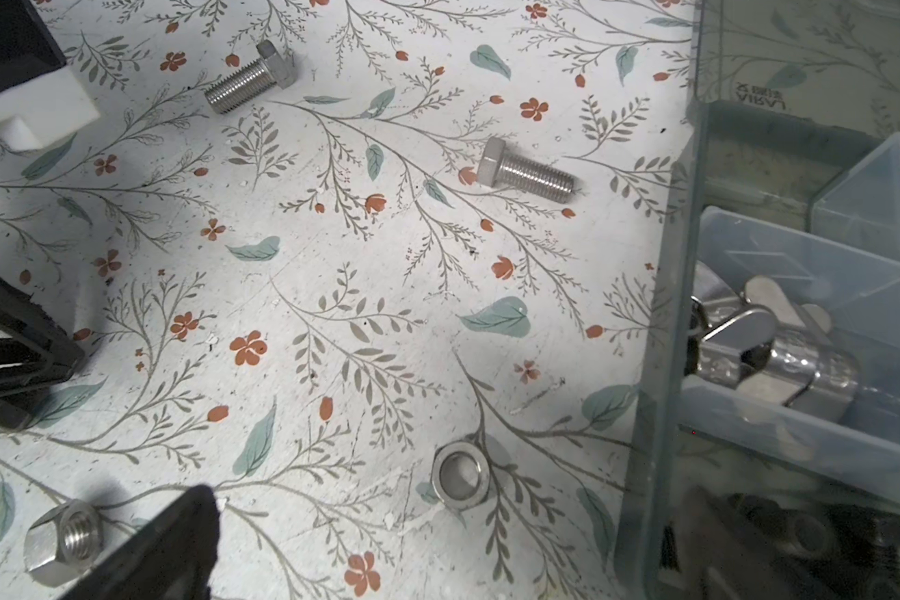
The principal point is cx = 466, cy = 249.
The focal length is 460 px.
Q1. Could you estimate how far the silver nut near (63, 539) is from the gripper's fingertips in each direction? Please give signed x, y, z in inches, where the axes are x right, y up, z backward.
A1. (-5.6, -2.0, -3.0)

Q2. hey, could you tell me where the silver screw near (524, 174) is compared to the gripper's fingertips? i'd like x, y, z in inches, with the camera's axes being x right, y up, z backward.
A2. (1.6, 3.4, -5.8)

